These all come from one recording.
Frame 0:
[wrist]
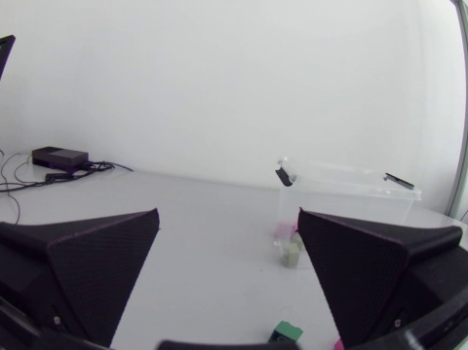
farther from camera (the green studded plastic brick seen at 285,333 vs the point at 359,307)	The green studded plastic brick seen at 285,333
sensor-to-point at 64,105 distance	27.8 in
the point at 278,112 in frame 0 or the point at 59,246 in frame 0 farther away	The point at 278,112 in frame 0
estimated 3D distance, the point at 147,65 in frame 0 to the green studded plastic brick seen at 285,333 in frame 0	33.4 in
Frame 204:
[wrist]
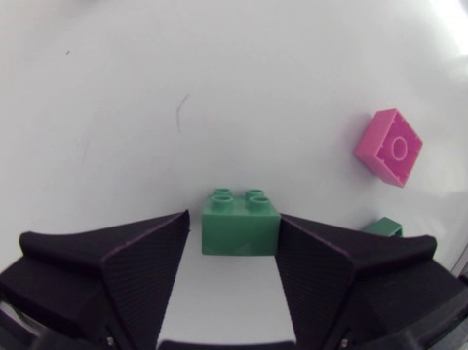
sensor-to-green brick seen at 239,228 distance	3.5 in
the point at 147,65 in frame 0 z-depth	27.2 in
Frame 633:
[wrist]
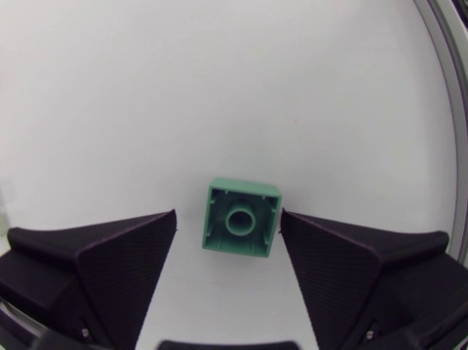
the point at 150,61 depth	4.2 in
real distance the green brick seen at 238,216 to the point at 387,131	4.0 in
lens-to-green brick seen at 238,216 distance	4.1 in
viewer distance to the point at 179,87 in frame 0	28.4 in
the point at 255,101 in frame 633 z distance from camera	4.3 in
